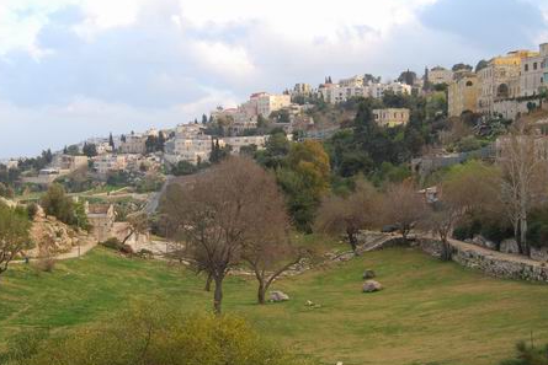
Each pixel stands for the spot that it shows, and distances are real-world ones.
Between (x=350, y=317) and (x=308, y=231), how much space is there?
108 ft

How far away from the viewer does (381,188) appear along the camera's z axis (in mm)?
71671

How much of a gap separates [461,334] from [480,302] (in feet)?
21.1

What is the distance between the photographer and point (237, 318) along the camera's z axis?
11185mm

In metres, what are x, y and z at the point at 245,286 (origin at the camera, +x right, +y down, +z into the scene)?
(-1.91, 7.03, 47.92)

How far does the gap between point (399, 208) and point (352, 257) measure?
213 inches

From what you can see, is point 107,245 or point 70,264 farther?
point 107,245

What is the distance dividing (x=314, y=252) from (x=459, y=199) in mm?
13680

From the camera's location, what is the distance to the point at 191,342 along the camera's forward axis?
33.5ft

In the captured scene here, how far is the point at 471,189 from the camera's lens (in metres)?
53.0

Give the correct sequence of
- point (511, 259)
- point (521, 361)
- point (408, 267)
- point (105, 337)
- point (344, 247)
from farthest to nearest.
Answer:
point (344, 247) > point (408, 267) > point (511, 259) > point (521, 361) > point (105, 337)

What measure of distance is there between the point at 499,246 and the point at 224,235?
2215 cm

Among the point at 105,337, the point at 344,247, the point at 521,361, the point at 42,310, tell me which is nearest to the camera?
the point at 105,337

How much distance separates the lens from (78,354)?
1035cm

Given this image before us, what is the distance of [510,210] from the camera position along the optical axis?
47.7m

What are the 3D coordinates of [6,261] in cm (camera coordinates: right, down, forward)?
(-1396, 412, 3638)

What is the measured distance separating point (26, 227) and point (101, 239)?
2068cm

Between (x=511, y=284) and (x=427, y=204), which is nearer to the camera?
(x=511, y=284)

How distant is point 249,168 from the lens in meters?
46.3

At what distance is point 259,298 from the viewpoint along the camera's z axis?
132ft

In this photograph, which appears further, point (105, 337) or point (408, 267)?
point (408, 267)

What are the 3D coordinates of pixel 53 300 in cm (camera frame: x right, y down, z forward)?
(-1131, 607, 3588)

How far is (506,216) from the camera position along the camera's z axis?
1969 inches
